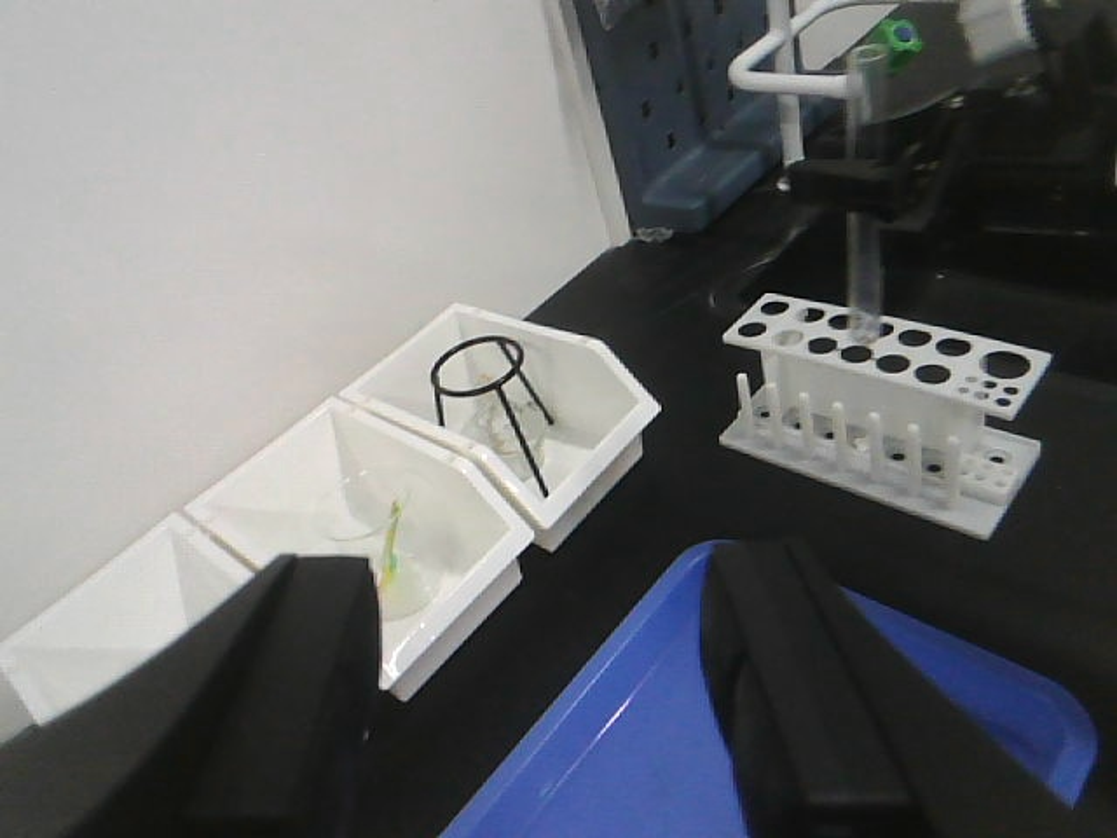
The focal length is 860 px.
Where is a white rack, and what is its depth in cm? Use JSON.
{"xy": [882, 419], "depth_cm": 65.3}
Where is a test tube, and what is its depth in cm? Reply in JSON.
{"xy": [866, 61], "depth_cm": 47.5}
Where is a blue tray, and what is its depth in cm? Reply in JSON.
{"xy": [625, 758], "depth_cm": 54.5}
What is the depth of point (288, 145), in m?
0.746
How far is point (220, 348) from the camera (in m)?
0.745
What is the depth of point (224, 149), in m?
0.706
